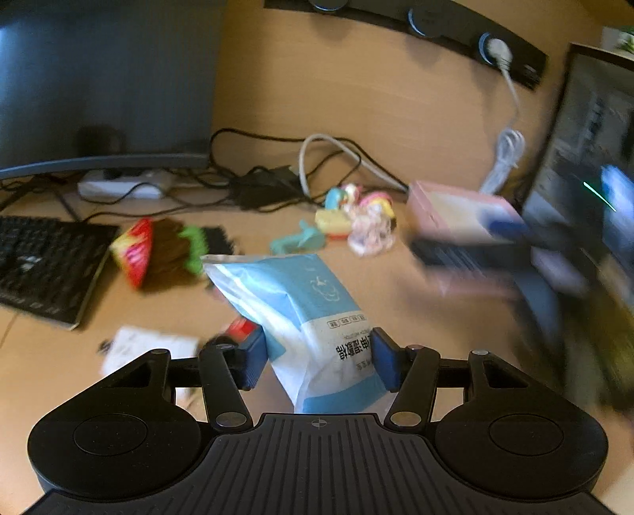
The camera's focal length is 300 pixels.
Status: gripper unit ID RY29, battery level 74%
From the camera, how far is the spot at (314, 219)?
The spot at (314, 219) sits about 16.6 inches away.

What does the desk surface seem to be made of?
Wood

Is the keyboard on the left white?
No, it's black.

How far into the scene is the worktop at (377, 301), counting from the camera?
That's 12.4 inches.

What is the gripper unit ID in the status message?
RY29

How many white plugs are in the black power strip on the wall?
One

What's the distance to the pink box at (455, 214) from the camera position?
16.9 inches or so.

